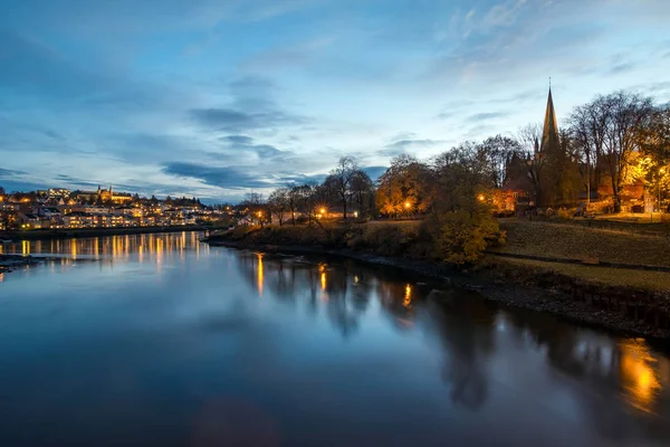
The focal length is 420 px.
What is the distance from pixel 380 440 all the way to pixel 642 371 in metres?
9.62

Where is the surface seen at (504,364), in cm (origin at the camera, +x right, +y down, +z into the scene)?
(613, 512, 1512)

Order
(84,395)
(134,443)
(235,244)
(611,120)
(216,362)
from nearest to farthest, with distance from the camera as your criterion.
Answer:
(134,443), (84,395), (216,362), (611,120), (235,244)

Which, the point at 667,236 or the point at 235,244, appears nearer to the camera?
the point at 667,236

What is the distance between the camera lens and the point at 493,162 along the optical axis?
53.6 meters

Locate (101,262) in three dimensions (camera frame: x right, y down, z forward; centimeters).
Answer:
(-2812, 463, 5016)

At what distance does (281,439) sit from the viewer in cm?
1044

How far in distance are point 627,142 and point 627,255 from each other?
1719 cm

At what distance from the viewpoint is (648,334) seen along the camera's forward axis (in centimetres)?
1680

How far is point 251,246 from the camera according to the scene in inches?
2891

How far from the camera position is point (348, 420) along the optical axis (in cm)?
1139

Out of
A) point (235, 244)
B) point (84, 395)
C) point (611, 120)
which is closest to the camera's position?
point (84, 395)

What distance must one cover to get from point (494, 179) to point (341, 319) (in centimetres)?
3636

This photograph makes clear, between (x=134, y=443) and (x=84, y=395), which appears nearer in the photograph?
(x=134, y=443)

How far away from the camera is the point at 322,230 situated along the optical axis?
63656 millimetres

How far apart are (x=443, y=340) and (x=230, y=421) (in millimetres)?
10236

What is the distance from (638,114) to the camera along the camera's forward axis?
37.1 m

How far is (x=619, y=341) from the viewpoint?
16.6m

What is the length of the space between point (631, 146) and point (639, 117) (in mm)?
4368

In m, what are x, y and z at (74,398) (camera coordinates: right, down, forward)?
(-8.00, 5.36, 12.80)

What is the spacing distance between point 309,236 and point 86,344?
47.8m

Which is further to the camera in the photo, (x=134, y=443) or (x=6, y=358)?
(x=6, y=358)

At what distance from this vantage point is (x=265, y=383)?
45.6 ft
